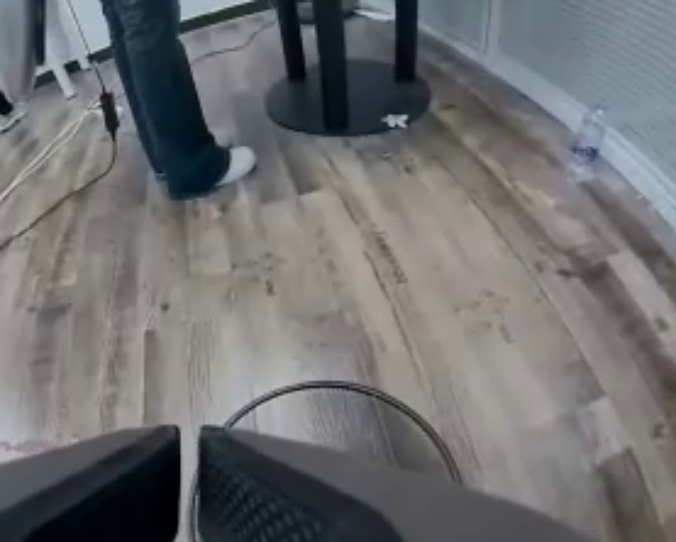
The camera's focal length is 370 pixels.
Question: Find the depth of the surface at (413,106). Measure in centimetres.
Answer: 115.5

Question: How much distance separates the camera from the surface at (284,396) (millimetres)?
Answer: 596

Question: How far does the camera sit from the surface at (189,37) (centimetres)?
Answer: 188.0

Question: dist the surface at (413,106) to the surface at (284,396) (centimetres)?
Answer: 97.0

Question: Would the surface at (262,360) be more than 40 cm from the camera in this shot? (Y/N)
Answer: Y

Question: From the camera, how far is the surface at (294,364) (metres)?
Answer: 0.635

